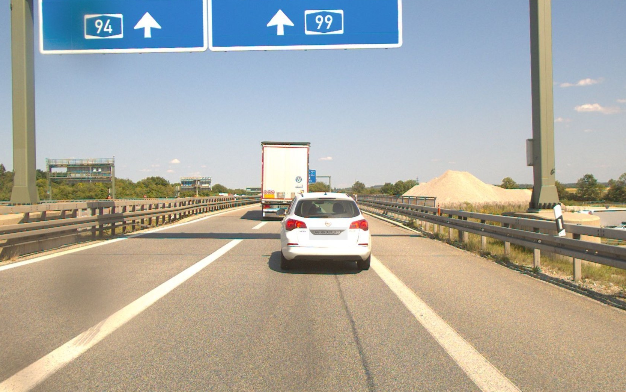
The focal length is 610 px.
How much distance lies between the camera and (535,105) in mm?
17213

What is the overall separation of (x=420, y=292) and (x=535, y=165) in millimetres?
9653

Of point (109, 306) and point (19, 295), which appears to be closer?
point (109, 306)

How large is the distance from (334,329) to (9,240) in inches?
442

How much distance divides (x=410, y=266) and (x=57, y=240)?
10589 millimetres

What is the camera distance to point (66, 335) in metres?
6.42

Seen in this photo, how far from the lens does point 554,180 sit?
16.8 meters

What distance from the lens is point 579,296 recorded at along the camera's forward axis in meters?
8.86

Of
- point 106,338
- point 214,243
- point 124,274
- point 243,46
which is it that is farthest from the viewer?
point 214,243

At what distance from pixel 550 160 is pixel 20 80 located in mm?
14849

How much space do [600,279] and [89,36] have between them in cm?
1373

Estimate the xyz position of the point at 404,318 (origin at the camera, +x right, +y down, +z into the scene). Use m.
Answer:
(1.10, 1.41, 7.34)

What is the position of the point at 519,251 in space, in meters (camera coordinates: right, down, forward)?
(5.01, 1.27, 14.76)

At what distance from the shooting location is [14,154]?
16.6 meters

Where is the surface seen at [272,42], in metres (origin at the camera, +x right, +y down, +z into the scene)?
(-1.11, -4.00, 16.53)

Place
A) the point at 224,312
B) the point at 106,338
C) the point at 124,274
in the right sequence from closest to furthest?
the point at 106,338
the point at 224,312
the point at 124,274

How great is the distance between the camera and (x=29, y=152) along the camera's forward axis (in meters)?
16.8

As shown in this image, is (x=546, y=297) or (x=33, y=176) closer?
(x=546, y=297)

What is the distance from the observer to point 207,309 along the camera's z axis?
7.88 meters

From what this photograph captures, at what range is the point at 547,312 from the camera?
777 cm

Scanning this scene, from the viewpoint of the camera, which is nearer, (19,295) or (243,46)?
(19,295)

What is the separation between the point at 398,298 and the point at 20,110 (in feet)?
41.8

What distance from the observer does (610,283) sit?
411 inches
